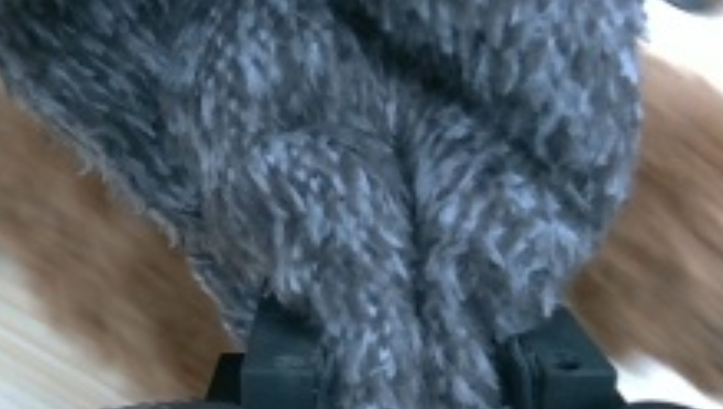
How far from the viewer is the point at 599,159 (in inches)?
3.37

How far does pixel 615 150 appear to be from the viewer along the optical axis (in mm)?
86

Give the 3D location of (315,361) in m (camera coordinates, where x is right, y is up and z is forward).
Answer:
(-0.005, -0.017, 0.077)

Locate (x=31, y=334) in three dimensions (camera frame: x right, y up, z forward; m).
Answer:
(-0.097, -0.038, 0.205)

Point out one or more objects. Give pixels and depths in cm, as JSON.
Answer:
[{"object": "grey knitted garment", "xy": [414, 120], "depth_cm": 8.9}]

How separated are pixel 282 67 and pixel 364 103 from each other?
0.01 m

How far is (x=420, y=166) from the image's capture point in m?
0.09

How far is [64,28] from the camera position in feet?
0.29

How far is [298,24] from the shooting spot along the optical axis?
0.09 meters

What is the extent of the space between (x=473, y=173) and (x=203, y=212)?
0.03m

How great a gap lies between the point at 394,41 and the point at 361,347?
0.04 metres

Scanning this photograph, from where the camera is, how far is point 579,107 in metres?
0.08

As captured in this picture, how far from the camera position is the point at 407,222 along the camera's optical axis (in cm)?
8.6

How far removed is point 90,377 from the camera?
0.663ft

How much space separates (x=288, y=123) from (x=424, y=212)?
0.76 inches
